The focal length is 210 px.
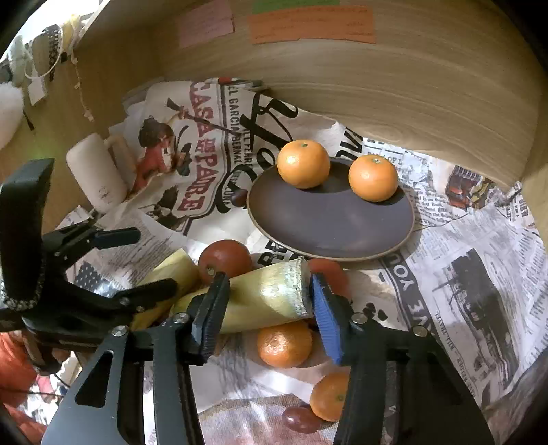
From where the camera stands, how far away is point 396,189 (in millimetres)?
217

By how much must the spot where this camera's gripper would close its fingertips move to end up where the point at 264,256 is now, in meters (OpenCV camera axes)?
(-0.005, -0.007, 0.080)

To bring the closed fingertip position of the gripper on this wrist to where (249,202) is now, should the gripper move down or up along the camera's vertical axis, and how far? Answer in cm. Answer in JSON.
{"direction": "up", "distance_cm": 6.3}

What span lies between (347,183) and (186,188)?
0.777 ft

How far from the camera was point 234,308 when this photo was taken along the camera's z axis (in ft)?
0.399

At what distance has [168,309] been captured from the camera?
148mm

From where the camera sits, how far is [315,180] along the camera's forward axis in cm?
24.4

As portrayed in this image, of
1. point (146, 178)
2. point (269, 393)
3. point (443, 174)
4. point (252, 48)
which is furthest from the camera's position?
point (146, 178)

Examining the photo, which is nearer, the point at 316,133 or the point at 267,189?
the point at 267,189

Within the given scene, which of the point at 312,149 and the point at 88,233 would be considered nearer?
the point at 88,233

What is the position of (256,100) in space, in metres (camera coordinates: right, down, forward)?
(-0.017, -0.176, 0.256)

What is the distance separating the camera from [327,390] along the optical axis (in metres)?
0.094

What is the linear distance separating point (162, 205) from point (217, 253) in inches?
6.64

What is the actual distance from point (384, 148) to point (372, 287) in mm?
243

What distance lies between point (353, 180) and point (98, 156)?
407 mm

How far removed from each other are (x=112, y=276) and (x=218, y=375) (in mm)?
164

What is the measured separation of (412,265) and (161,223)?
0.301 metres

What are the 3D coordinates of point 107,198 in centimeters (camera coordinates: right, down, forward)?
(-29.8, -5.3, 30.5)

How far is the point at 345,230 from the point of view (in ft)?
0.698

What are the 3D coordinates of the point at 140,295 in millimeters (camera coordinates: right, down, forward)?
(-90, 48, 123)

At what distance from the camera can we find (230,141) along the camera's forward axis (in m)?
0.290

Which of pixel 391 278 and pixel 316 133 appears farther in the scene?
pixel 316 133

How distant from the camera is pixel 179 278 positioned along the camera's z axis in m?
0.166

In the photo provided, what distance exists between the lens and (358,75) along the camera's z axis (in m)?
0.238

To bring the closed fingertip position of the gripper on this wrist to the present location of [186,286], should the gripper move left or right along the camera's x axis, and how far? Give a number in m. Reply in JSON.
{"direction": "left", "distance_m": 0.072}

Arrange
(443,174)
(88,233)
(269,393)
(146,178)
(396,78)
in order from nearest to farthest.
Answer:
(269,393) < (88,233) < (396,78) < (443,174) < (146,178)

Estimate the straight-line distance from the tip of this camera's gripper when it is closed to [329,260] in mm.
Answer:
52
